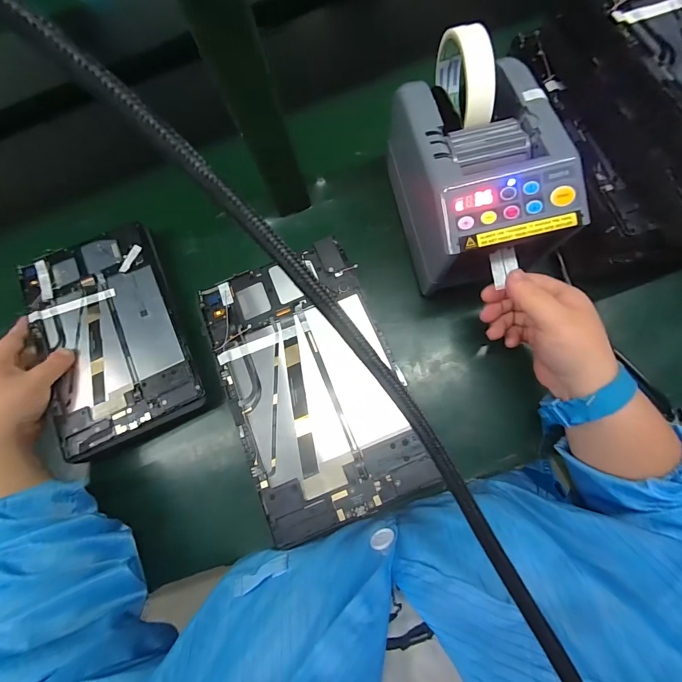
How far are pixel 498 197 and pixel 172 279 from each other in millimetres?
349

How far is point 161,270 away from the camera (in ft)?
1.31

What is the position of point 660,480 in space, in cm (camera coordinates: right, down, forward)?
(22.8, 10.0, 24.3)

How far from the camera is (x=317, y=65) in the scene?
1.07 metres

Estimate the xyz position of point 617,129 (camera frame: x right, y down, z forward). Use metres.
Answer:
(0.237, -0.182, 0.293)

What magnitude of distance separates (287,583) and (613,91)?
1.504 feet

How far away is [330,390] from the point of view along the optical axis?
0.30 metres

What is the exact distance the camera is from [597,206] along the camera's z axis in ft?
0.99

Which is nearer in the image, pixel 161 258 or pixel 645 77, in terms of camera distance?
pixel 645 77

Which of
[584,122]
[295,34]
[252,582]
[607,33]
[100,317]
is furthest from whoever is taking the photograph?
[295,34]

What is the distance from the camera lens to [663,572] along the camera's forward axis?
0.18 m

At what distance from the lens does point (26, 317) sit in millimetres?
373

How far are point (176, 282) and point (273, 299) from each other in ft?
0.51

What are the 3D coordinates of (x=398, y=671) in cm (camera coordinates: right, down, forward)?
(3.1, 17.6, 18.2)

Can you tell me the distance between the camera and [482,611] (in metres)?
0.18

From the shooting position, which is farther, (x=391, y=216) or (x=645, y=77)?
(x=391, y=216)

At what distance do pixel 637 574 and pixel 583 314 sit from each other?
164mm

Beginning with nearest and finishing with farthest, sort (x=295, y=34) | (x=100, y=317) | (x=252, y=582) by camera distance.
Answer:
(x=252, y=582)
(x=100, y=317)
(x=295, y=34)

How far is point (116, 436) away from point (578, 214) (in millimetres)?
451

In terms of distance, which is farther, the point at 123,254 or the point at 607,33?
the point at 123,254

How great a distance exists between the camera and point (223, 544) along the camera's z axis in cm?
34.2

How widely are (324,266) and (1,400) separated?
0.33 meters

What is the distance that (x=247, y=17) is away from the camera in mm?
235
